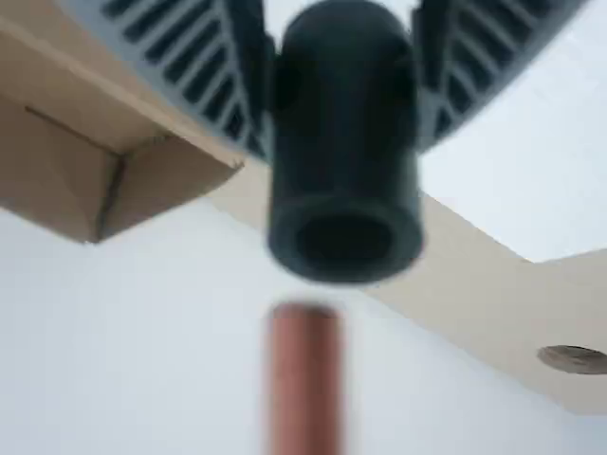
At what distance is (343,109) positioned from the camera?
0.409ft

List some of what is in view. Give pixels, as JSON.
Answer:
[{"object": "black sleeve", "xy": [345, 152]}]
